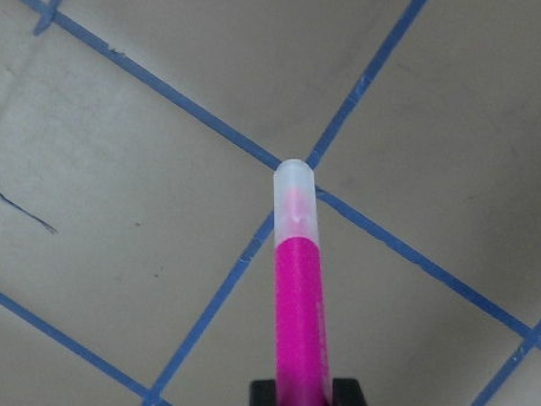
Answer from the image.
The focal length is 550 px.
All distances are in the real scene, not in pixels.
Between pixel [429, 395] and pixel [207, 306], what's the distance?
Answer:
0.210 metres.
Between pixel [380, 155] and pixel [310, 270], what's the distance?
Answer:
0.290 metres.
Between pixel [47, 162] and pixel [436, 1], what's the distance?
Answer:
0.344 metres.
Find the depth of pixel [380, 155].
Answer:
0.452 metres.
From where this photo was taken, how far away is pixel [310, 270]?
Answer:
0.180 metres.
